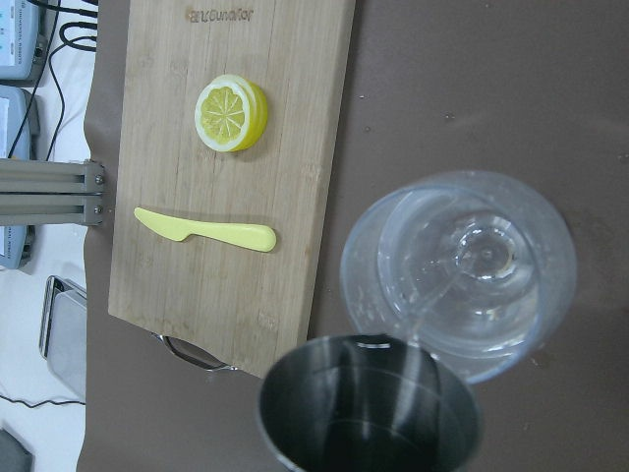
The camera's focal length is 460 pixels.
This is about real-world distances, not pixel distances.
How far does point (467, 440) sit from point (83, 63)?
Looks like 732 mm.
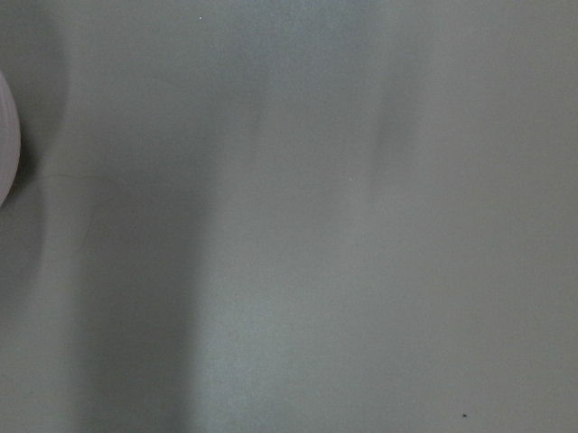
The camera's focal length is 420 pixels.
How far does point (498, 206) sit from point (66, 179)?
Looks like 356 mm.
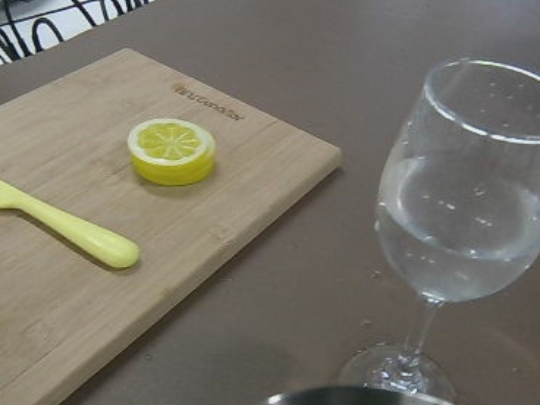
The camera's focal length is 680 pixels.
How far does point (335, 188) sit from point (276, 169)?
Looks like 50 mm.
